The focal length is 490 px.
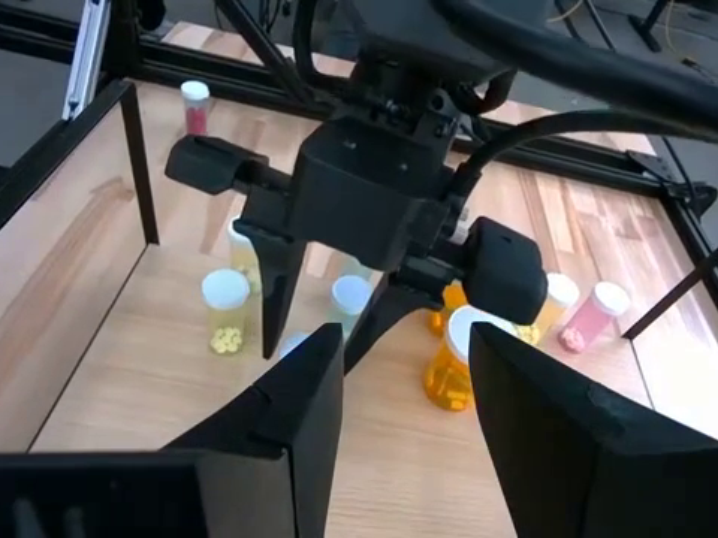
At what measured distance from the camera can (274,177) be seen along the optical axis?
0.756 ft

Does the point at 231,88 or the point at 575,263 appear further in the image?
the point at 231,88

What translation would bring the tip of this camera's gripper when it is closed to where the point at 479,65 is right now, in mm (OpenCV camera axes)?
(26, -84, 47)

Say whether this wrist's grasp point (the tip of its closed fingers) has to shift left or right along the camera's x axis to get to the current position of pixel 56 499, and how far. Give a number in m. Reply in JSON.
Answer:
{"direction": "left", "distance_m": 0.034}

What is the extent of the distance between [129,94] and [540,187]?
1.620ft

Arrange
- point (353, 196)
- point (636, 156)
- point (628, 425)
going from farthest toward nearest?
point (636, 156)
point (353, 196)
point (628, 425)

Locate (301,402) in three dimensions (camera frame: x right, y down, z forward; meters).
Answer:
(-0.008, 0.019, 0.069)

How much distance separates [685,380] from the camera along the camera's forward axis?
445 mm

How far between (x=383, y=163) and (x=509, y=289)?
8.1 centimetres

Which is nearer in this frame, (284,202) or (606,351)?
(284,202)

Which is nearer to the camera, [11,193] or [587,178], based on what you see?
[11,193]

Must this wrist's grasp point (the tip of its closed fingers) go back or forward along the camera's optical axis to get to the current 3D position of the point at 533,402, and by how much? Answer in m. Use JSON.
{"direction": "back", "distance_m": 0.034}

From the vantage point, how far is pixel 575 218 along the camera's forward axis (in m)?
0.584

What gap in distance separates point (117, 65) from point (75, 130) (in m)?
0.413

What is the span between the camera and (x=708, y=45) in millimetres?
3636

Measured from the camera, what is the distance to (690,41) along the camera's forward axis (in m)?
3.574

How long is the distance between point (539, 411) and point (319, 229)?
0.126 metres

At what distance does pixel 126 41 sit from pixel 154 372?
447 millimetres

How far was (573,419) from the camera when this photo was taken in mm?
64

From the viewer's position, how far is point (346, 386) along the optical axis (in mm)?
328

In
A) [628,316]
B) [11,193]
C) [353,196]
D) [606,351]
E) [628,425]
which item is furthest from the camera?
[628,316]

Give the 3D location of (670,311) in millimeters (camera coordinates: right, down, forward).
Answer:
(330, 45, 504)

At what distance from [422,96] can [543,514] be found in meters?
0.162

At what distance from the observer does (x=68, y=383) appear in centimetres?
30.4

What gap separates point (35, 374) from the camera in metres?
0.289

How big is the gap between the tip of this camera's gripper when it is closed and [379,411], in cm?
22.4

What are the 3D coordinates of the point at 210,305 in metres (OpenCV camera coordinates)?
(-0.085, 0.021, 0.281)
